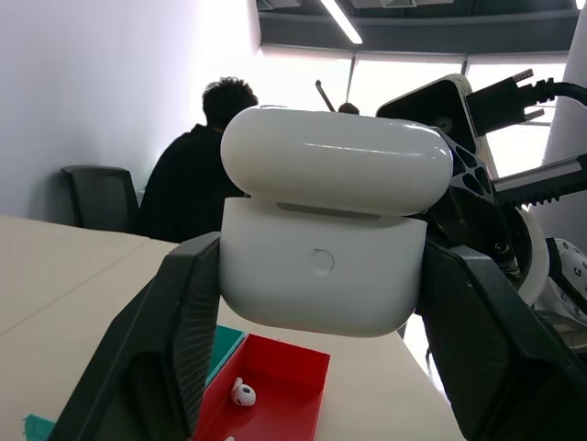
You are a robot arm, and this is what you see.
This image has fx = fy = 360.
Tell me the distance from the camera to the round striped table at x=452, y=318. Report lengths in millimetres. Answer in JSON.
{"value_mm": null}
